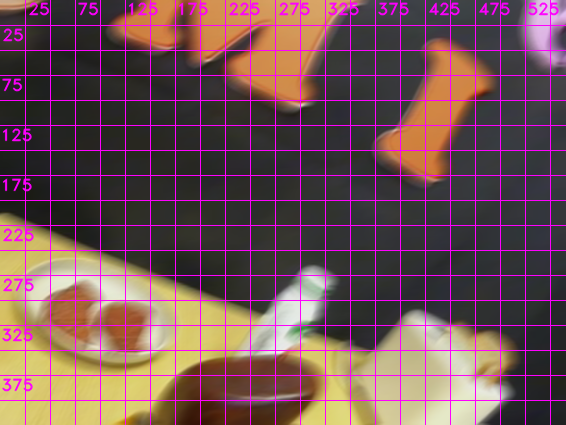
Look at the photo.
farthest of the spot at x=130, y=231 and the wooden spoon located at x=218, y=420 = the spot at x=130, y=231
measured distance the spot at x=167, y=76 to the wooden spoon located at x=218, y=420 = 65.4cm
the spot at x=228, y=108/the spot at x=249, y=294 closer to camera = the spot at x=228, y=108
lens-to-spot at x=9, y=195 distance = 64.5cm
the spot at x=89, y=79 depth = 60.5cm
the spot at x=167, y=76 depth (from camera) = 62.5cm
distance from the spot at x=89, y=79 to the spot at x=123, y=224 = 30.0cm
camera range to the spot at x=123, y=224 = 69.2cm
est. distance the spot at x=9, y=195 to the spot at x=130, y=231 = 25.2cm
